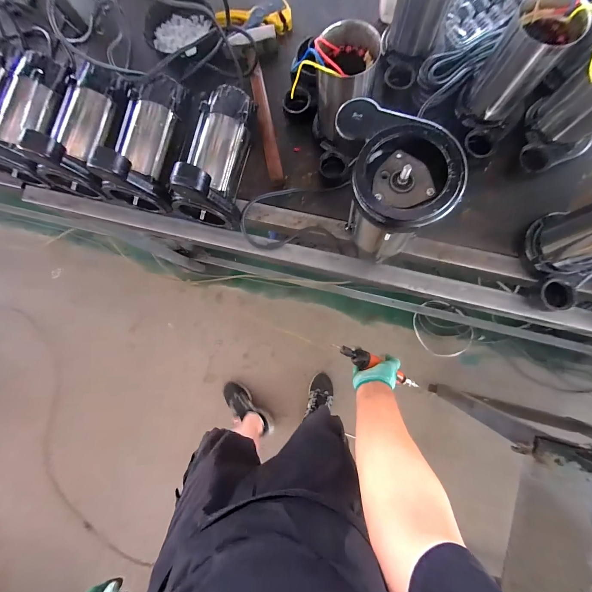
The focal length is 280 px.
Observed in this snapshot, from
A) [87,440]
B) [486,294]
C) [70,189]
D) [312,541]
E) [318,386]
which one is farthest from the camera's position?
[87,440]

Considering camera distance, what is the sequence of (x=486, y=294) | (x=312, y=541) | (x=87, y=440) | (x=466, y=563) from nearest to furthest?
(x=466, y=563)
(x=312, y=541)
(x=486, y=294)
(x=87, y=440)

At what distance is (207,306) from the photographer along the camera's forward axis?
4.430 ft

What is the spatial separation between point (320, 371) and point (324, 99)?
102.9 centimetres

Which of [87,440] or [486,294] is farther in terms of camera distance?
[87,440]

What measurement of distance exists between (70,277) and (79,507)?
115.4 centimetres

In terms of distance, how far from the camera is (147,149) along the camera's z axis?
507mm

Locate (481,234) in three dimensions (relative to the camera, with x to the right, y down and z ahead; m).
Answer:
(0.352, -0.117, 0.526)

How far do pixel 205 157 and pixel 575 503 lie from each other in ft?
3.099

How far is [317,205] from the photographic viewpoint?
53.9 centimetres

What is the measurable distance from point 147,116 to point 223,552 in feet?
2.252

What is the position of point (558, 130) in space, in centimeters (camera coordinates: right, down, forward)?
(45.3, -28.5, 47.9)

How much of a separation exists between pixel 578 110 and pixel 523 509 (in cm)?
80.8

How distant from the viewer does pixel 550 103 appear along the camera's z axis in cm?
46.8

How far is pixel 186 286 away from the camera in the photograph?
54.54 inches

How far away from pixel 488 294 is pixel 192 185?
52.7 cm

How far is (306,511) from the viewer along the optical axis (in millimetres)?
409

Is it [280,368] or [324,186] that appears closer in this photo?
[324,186]

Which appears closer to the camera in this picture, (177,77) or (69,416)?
(177,77)

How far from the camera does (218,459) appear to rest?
0.592 metres

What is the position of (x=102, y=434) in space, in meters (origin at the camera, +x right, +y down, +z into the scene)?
(-1.000, 0.718, 1.438)

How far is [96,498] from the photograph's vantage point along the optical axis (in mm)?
1371

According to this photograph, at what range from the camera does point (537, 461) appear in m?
0.617
